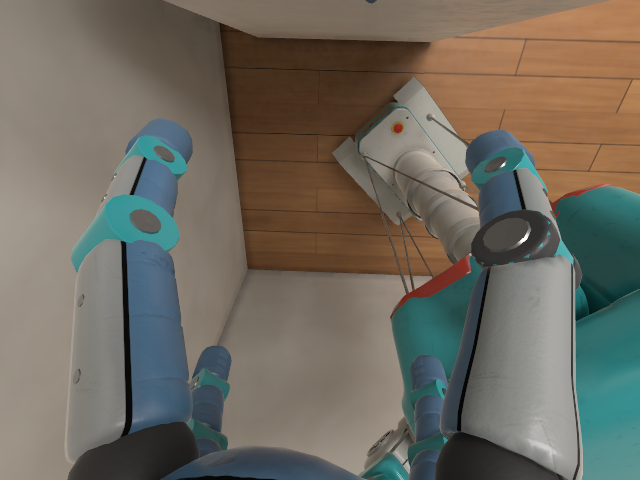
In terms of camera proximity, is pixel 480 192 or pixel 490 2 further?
pixel 490 2

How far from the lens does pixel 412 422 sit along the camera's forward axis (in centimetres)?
41.4

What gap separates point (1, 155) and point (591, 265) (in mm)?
811

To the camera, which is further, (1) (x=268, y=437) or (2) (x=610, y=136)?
(2) (x=610, y=136)

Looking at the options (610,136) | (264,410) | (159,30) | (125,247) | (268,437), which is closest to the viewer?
(125,247)

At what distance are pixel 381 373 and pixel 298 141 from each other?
42.29 inches

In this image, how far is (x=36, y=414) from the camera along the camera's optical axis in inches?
19.00

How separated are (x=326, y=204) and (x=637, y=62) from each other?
4.603ft

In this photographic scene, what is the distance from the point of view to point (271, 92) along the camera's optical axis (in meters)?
1.319

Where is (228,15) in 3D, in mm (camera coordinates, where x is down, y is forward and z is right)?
(-502, 677, -205)

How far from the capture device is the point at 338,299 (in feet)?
5.197

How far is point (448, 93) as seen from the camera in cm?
130.0

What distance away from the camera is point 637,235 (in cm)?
35.5

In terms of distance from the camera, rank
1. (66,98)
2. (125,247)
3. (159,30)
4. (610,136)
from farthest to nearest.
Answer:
(610,136) > (159,30) > (66,98) > (125,247)

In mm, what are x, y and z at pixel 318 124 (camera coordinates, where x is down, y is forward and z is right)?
(-526, 1379, -7)

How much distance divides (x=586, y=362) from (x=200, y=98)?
1186 mm

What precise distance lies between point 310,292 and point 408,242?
60.5 cm

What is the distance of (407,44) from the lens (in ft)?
3.993

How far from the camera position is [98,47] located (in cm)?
58.3

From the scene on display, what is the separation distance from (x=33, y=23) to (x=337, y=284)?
1463 mm

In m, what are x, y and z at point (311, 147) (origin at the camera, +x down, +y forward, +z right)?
(-0.437, 1.431, -0.040)

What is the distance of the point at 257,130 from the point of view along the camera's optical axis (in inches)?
55.14

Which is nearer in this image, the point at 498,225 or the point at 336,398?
the point at 498,225
